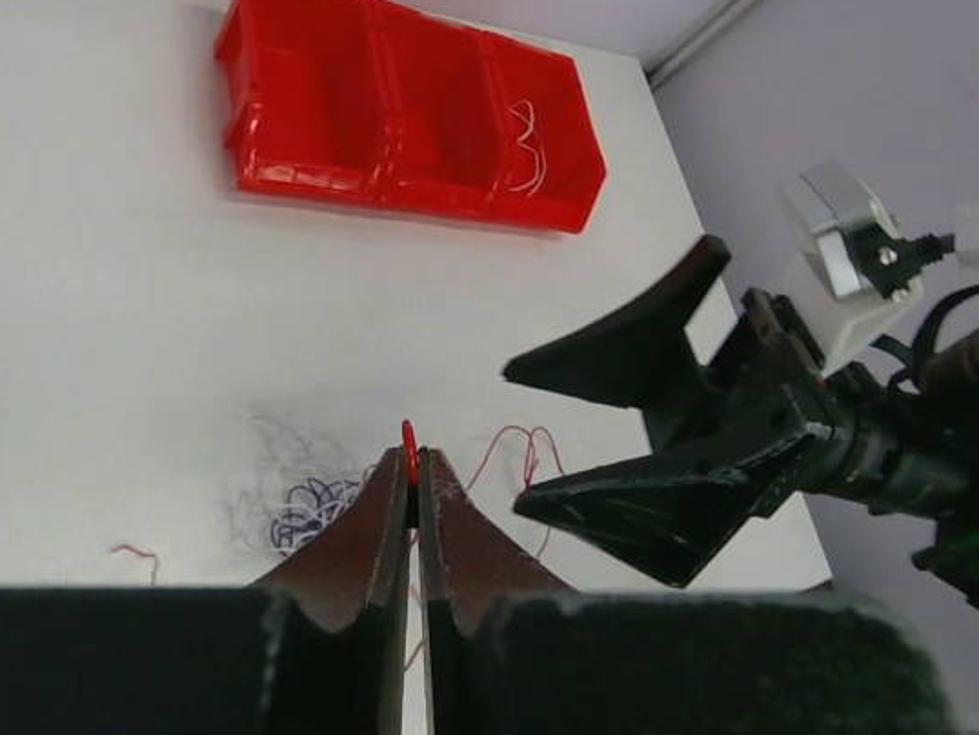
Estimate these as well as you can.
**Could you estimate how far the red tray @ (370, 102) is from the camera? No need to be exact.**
About 23 inches.

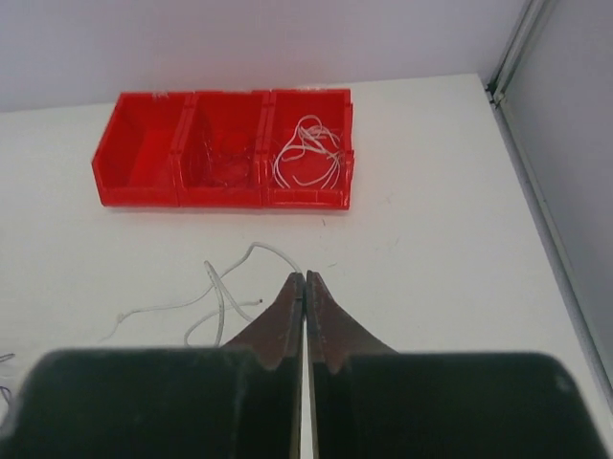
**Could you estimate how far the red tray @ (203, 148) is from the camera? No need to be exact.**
About 23 inches.

